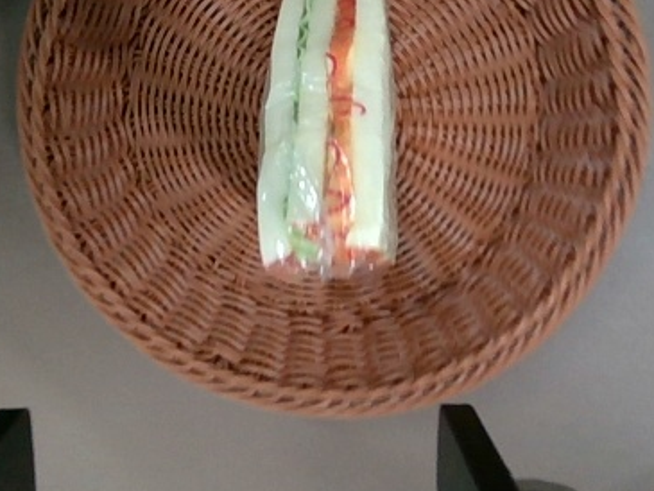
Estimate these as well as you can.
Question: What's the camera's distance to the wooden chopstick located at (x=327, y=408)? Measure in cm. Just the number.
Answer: Wooden chopstick not found.

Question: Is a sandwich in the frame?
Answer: Yep.

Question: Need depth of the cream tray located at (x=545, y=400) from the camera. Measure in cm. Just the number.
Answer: No cream tray in view.

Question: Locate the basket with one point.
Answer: (x=511, y=264)

